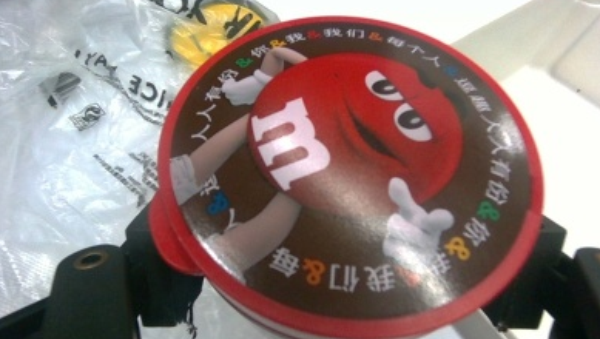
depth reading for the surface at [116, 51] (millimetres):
261
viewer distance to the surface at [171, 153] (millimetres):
50
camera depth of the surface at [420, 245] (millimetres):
42
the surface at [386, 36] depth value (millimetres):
62
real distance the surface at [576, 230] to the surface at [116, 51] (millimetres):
343
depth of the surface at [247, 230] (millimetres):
43
